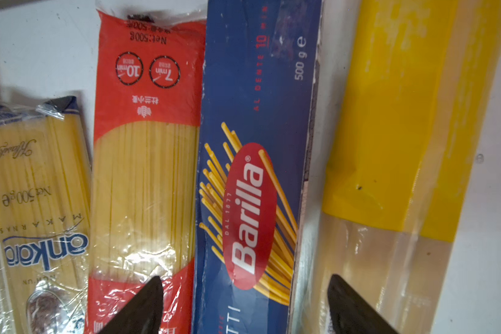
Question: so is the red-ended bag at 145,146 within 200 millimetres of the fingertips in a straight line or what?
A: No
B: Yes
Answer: B

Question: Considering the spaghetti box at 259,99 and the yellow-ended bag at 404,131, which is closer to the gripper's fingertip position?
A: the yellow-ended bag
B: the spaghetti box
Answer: B

